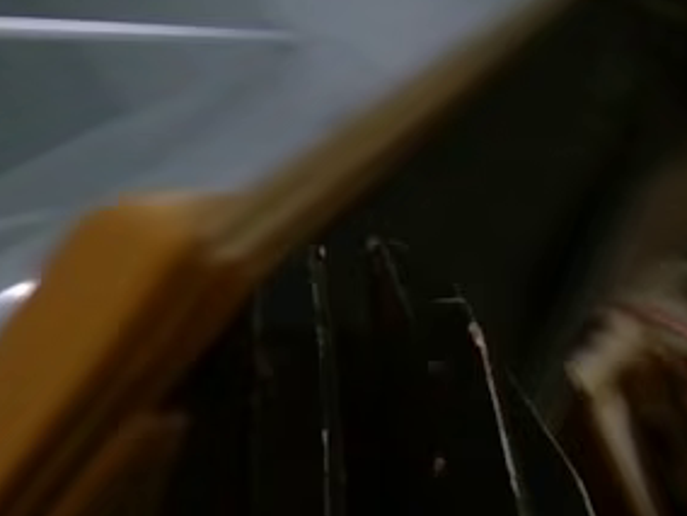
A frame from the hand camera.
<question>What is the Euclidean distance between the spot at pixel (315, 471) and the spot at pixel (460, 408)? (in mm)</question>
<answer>15 mm</answer>
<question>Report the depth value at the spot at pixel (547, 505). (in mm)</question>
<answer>76 mm</answer>
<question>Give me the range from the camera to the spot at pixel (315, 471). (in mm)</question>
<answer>86 mm</answer>
